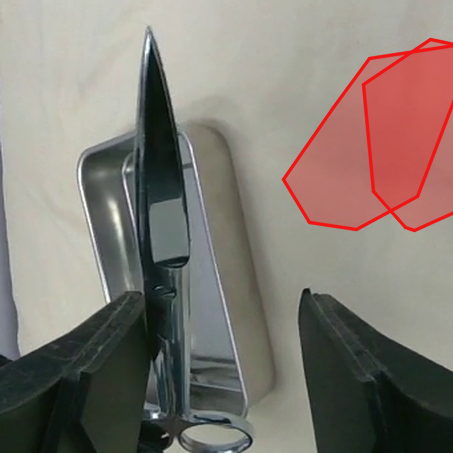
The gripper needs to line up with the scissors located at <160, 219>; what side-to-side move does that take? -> 16 mm left
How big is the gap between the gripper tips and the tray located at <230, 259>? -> 237 mm
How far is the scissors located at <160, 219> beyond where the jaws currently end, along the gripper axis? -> 14 mm
